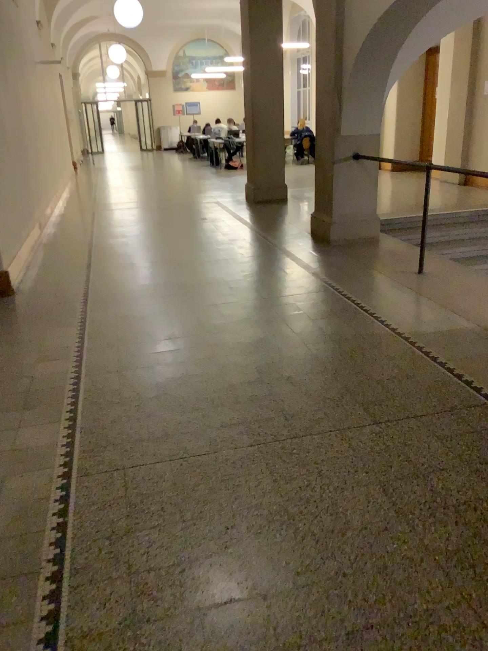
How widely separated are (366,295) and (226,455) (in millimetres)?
2359

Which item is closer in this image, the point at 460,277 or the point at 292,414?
the point at 292,414

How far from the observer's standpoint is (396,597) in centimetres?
166

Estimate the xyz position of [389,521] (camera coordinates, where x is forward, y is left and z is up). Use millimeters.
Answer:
(1976, -536, -745)

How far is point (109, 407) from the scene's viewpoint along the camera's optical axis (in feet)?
9.39

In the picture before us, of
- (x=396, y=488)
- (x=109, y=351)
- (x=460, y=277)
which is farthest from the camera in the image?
(x=460, y=277)

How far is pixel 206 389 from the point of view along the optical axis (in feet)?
9.80

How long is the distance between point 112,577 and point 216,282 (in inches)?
131

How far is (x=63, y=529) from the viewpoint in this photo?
2.01m

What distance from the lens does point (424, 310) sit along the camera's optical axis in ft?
13.0

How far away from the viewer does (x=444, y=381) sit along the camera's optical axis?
294cm

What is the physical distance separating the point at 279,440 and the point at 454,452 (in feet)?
2.52

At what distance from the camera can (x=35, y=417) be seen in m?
2.81

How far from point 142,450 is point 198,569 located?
0.78 m

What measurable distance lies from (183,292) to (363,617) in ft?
11.0

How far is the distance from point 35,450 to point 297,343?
5.64ft

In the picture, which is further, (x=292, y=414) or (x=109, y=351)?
(x=109, y=351)

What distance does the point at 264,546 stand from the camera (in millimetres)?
1886

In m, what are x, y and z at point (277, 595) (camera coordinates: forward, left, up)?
(1.69, -0.11, -0.87)

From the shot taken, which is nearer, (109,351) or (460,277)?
(109,351)

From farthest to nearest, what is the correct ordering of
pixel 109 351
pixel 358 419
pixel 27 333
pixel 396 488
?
pixel 27 333, pixel 109 351, pixel 358 419, pixel 396 488

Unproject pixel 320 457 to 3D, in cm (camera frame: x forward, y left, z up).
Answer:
(236, -34, -61)

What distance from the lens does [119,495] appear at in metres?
2.17
